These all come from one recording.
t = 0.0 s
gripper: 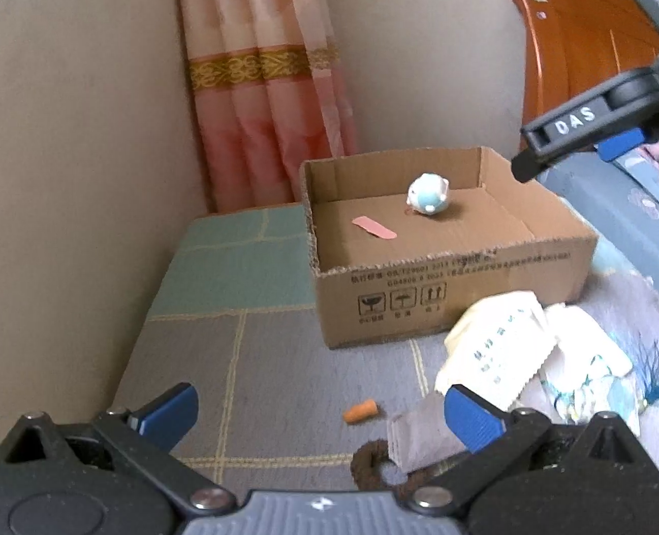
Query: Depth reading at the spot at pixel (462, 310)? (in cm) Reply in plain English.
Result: I'd say 29.8cm.
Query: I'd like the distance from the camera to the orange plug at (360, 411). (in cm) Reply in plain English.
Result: I'd say 24.5cm.
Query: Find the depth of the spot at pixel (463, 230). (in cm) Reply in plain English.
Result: It's about 40.7cm away.
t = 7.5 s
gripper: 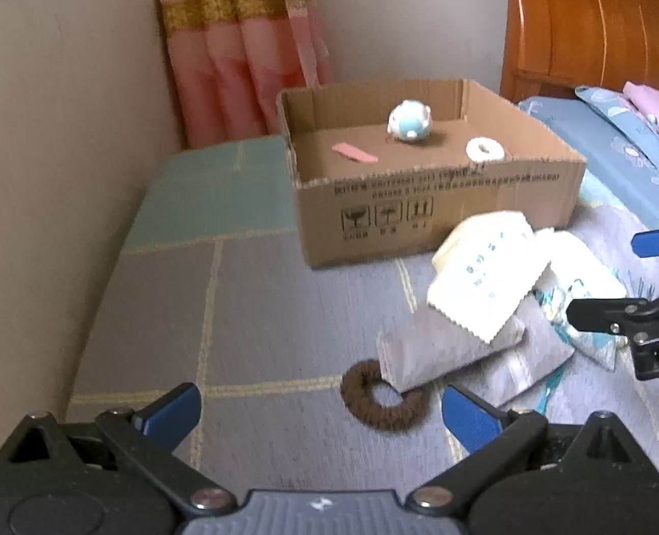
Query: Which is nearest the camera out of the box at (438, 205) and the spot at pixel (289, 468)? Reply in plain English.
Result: The spot at pixel (289, 468) is nearer the lens.
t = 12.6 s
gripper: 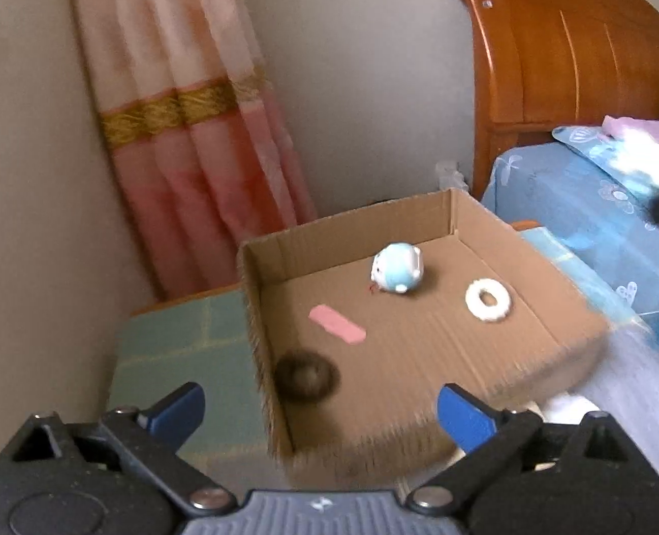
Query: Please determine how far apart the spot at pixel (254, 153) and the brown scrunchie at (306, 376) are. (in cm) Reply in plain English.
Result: It comes to 47.5cm.
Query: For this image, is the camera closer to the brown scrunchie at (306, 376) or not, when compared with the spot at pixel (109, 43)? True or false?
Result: True.
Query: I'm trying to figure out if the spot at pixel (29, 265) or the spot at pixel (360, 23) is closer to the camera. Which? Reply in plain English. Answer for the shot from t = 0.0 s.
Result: The closer one is the spot at pixel (29, 265).
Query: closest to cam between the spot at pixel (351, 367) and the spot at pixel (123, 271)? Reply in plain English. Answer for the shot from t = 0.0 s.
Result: The spot at pixel (351, 367) is closest.
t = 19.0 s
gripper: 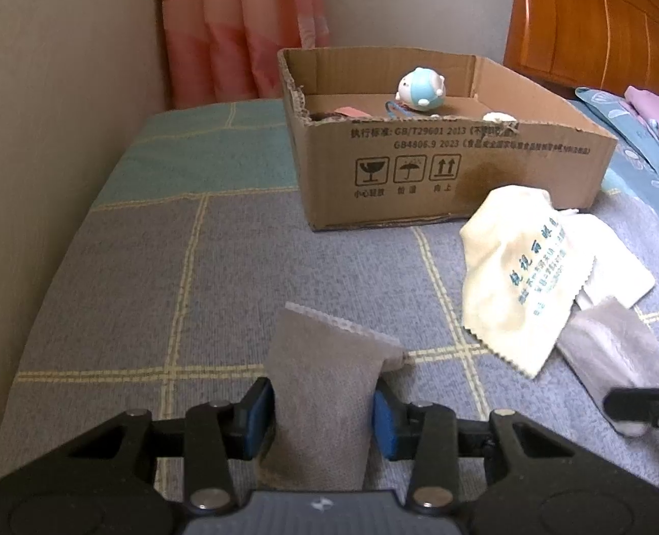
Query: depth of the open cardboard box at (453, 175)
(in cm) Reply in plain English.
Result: About 23.3cm.
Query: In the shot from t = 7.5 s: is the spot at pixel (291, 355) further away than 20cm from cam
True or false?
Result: True.
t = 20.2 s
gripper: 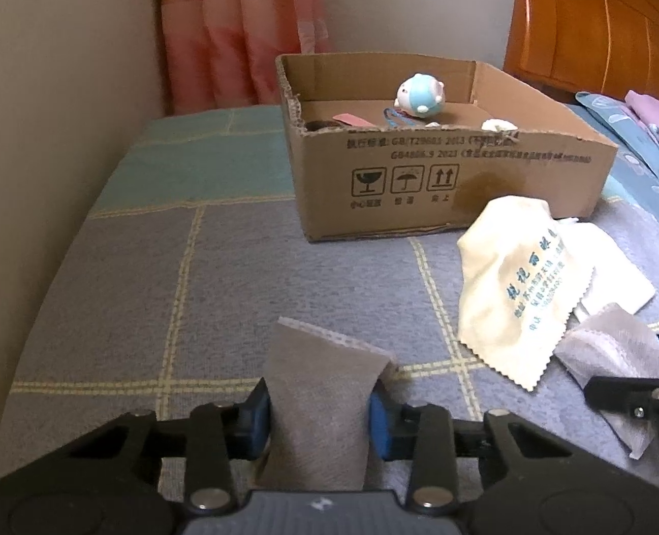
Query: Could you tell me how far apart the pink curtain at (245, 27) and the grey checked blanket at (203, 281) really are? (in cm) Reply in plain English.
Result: Just about 57.4cm.
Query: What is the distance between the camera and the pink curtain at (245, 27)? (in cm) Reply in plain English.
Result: About 57.5cm.
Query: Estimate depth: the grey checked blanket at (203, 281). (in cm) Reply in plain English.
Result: Looks like 22.0cm.
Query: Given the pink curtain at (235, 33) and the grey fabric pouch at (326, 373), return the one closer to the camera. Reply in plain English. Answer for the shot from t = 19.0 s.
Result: Looks like the grey fabric pouch.
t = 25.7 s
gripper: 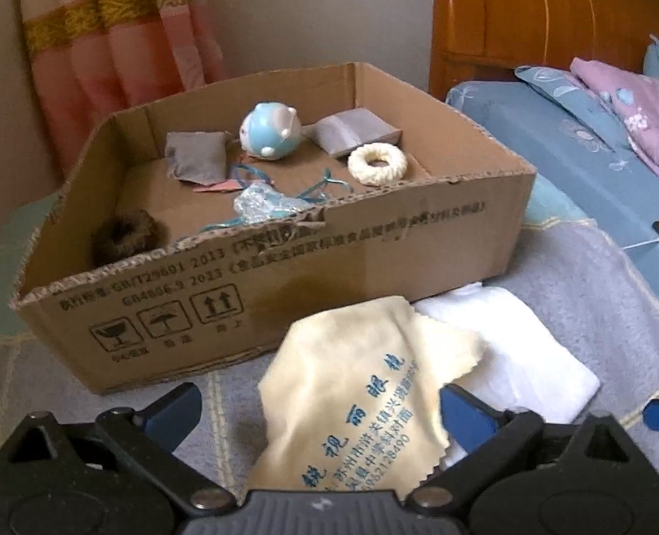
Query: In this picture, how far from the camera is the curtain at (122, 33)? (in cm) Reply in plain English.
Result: 44.9cm from the camera.
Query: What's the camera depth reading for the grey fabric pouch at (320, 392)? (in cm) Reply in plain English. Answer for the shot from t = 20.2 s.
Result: That's 13.2cm.
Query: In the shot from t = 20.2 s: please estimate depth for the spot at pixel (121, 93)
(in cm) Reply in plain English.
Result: It's roughly 39.7cm from the lens.
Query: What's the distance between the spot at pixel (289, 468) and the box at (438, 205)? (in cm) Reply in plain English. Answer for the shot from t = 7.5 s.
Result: ~20.7cm
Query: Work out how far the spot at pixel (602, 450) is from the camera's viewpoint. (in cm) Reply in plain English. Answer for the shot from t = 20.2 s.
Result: That's 14.0cm.
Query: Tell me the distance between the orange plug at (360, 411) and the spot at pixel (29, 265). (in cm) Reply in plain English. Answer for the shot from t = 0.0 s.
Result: Roughly 26.4cm in a straight line.
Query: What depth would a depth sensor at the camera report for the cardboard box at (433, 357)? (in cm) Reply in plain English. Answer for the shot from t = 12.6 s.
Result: Roughly 30.3cm from the viewpoint.
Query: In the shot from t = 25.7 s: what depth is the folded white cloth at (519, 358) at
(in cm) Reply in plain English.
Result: It's 17.2cm away.
